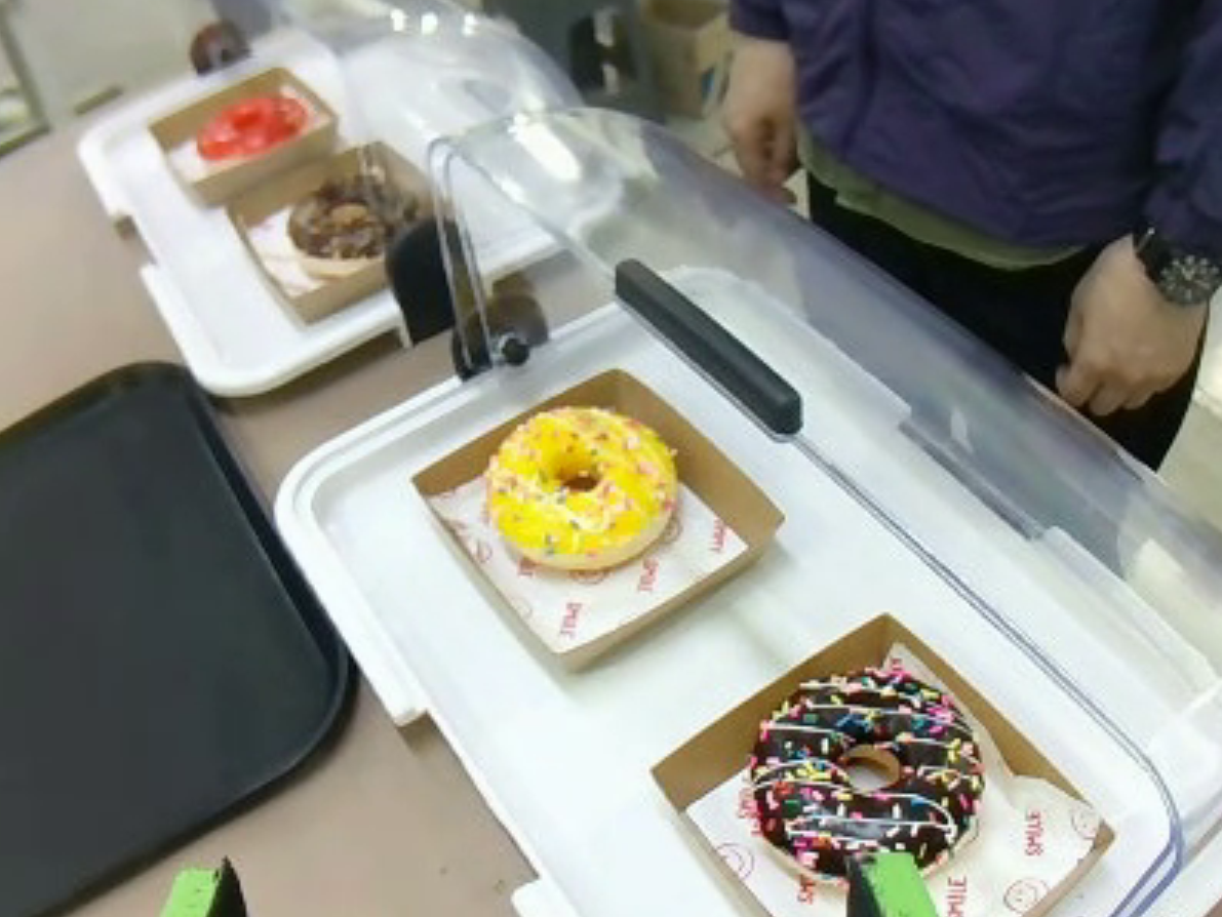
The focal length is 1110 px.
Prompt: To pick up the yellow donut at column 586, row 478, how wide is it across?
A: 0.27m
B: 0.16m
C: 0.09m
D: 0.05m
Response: C: 0.09m

